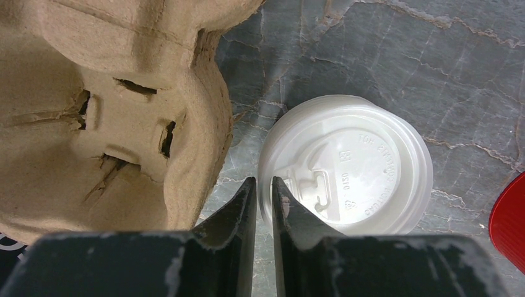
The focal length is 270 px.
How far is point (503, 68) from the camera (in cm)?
16.0
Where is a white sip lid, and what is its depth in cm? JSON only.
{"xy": [345, 151], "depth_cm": 14.5}
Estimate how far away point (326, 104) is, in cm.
14.0
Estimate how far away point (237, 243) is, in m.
0.07
